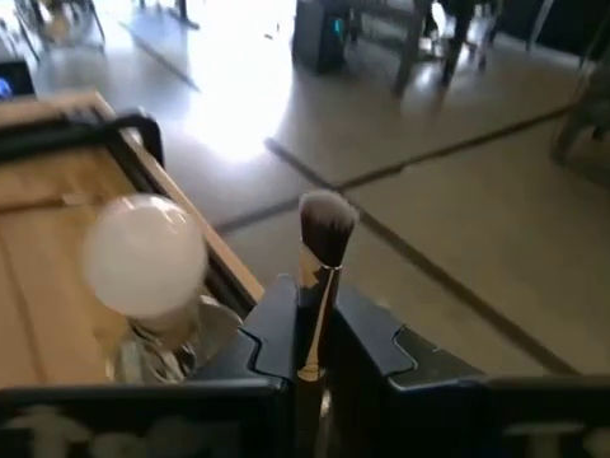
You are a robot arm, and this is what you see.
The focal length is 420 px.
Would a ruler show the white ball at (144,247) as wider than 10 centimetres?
Nope.
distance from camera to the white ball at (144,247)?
I'd estimate 0.190 metres.
